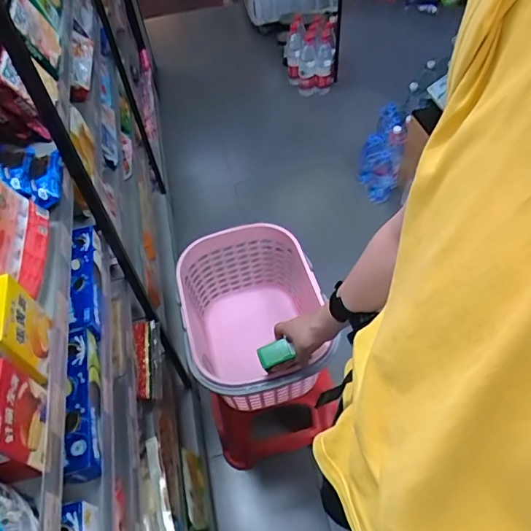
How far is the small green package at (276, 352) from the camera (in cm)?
89.1
